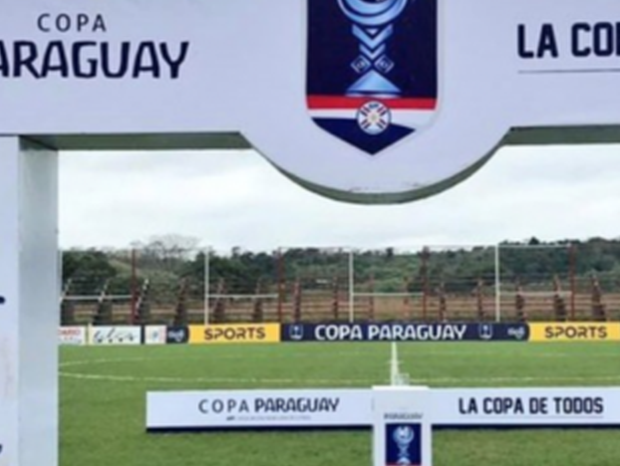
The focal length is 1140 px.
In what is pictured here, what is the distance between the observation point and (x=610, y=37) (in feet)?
14.1

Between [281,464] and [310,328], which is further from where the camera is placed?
[310,328]

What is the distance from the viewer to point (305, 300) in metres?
41.0

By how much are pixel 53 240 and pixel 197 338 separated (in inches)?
1319

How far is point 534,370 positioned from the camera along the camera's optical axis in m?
21.6

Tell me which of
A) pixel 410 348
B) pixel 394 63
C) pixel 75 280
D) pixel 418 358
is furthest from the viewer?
pixel 75 280

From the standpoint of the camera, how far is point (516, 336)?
35.7 metres

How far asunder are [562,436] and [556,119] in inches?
306

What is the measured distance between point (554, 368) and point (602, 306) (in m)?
18.5

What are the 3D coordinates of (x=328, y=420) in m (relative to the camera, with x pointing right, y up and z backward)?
(0.19, -1.95, -11.89)

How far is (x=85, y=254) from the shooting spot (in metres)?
42.4

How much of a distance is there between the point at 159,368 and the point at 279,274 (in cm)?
1689

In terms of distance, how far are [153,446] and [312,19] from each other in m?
7.85

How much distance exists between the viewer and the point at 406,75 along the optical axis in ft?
14.4

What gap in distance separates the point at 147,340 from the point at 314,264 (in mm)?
6355

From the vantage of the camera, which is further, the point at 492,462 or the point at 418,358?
the point at 418,358

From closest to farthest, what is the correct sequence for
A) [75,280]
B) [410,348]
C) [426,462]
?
[426,462], [410,348], [75,280]

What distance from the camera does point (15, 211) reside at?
4500 millimetres

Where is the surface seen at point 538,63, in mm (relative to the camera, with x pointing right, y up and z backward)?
(882, 654, -4341)

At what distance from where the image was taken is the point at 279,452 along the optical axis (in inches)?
429

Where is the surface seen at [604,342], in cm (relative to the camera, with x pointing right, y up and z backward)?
(883, -328, -3375)

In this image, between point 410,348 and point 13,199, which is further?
point 410,348

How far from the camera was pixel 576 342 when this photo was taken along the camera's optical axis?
3377cm
